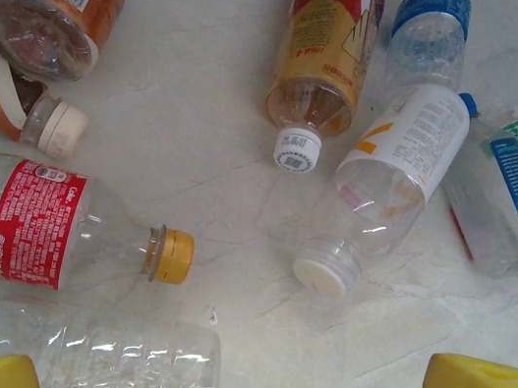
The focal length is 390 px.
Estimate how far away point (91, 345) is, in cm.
17.4
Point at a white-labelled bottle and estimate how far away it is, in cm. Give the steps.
Location: (386, 179)
Edges: (342, 163), (418, 215)
Size in the image = sqrt((418 - 342)^2 + (215 - 163)^2) = 92 px
Physical size ≈ 6.1 cm
Depth = focal length * physical size / size in the image = 390 * 6.1 / 92 = 25.9 cm
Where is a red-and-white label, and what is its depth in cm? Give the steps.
Location: (41, 194)
Edges: (18, 280), (49, 166)
Size in the image = sqrt((49 - 18)^2 + (280 - 166)^2) = 118 px
Physical size ≈ 5.6 cm
Depth = focal length * physical size / size in the image = 390 * 5.6 / 118 = 18.5 cm
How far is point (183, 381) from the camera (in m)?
0.176
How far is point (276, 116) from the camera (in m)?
0.285
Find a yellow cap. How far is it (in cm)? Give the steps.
Location: (177, 252)
Edges: (169, 283), (182, 232)
Size in the image = sqrt((182 - 169)^2 + (283 - 232)^2) = 53 px
Physical size ≈ 2.9 cm
Depth = focal length * physical size / size in the image = 390 * 2.9 / 53 = 21.3 cm
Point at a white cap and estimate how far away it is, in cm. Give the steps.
Location: (297, 150)
Edges: (276, 145), (319, 154)
Size in the image = sqrt((319 - 276)^2 + (154 - 145)^2) = 44 px
Physical size ≈ 2.9 cm
Depth = focal length * physical size / size in the image = 390 * 2.9 / 44 = 25.7 cm
